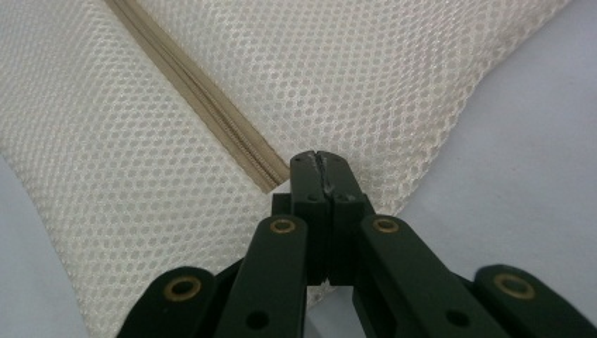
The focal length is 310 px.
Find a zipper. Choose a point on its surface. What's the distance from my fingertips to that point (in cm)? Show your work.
Where the fingertips would meet: at (322, 186), depth ≈ 11.2 cm
Zipper: at (211, 113), depth ≈ 11.9 cm
Ahead = object depth - fingertip depth = 11.9 - 11.2 = 0.7 cm
Right of the fingertips ≈ -4.2 cm
Down from the fingertips ≈ -2.8 cm
Straight-line distance = sqrt(ahead^2 + right^2 + down^2) = sqrt(0.7^2 + (-4.2)^2 + (-2.8)^2) = 5.1 cm
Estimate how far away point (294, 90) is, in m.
0.112
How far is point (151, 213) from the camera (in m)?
0.098
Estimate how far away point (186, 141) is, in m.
0.110
